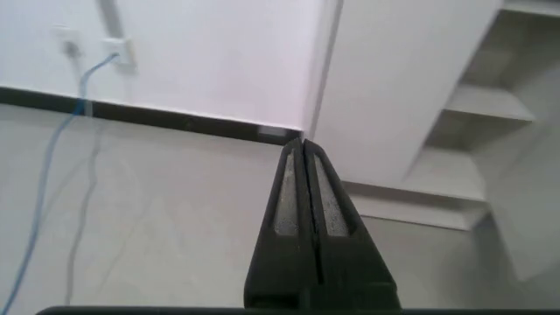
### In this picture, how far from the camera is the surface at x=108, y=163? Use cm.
80.9 cm from the camera.

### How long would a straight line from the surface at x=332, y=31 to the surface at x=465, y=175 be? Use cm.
Just about 53.2 cm.

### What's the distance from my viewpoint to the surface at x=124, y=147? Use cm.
Looks like 85.0 cm.

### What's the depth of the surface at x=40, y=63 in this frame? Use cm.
It's 82.8 cm away.

